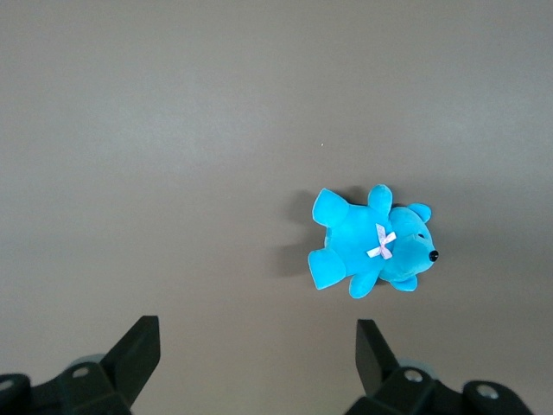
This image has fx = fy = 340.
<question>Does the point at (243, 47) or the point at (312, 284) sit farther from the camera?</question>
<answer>point at (312, 284)</answer>
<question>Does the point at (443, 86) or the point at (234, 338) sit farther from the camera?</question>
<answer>point at (234, 338)</answer>
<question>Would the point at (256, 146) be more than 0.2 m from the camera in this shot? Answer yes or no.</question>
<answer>yes</answer>
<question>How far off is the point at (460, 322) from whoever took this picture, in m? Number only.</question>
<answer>0.56</answer>
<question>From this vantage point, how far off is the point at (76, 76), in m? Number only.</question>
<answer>0.52</answer>
